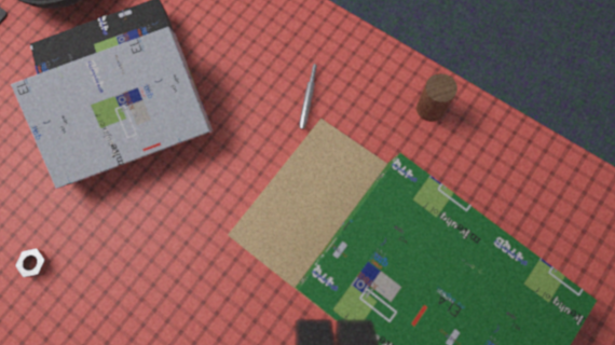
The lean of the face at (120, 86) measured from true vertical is 67°.
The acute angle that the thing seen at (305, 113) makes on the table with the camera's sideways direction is 79°.
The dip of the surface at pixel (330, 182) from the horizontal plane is 0°.
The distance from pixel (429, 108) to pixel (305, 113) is 9.8 cm.
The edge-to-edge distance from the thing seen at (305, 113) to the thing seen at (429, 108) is 8.6 cm.
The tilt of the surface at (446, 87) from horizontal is 0°.
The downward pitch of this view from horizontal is 74°.
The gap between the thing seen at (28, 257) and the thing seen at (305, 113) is 22.6 cm.
